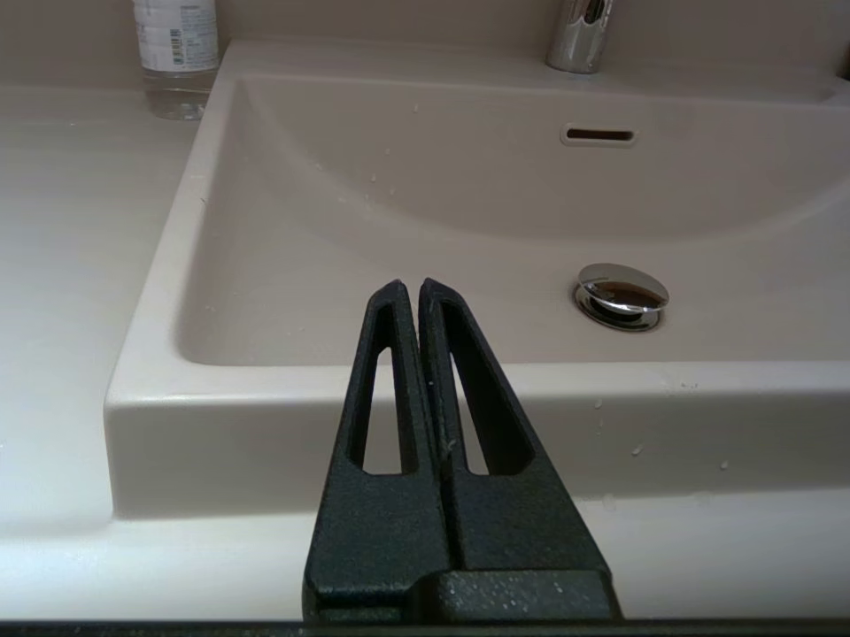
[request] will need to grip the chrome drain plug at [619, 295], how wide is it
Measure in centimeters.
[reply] 6.3cm
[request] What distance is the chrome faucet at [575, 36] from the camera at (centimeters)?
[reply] 50.8cm
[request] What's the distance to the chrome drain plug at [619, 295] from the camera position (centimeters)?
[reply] 44.2cm
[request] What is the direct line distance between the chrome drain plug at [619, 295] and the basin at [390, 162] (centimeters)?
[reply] 21.0cm
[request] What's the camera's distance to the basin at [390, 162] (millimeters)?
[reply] 480mm
